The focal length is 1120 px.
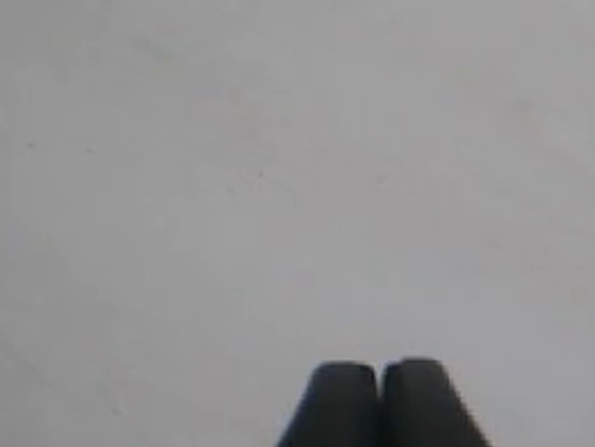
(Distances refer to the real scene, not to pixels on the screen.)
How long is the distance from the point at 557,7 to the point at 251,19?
0.087 m

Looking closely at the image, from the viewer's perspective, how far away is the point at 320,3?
1.035 ft

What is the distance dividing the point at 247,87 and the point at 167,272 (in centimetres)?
6.1

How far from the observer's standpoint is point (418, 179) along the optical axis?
12.32 inches

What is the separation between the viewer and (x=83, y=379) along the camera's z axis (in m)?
0.353

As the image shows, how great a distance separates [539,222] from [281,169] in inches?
2.96

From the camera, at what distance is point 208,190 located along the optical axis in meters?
0.333

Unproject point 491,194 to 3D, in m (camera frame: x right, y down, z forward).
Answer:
(0.053, -0.008, 0.307)

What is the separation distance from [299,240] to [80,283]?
0.235 ft

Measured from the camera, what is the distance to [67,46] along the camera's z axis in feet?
1.121

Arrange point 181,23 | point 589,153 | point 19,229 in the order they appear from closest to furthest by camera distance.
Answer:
point 589,153 < point 181,23 < point 19,229

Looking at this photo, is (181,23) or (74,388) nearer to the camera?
(181,23)

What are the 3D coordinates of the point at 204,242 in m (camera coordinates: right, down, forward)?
(-0.027, 0.006, 0.336)

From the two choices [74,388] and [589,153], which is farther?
[74,388]

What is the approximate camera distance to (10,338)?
36.0 cm

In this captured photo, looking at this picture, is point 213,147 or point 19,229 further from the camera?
point 19,229

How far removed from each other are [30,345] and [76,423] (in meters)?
0.028

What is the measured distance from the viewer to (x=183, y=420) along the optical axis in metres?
0.345

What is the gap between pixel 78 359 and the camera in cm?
35.3

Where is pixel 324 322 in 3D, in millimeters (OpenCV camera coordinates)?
(8, 28, 327)

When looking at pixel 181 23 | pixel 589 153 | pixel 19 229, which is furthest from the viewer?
pixel 19 229

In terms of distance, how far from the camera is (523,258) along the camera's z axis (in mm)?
307

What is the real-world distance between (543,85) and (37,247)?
16.2 cm
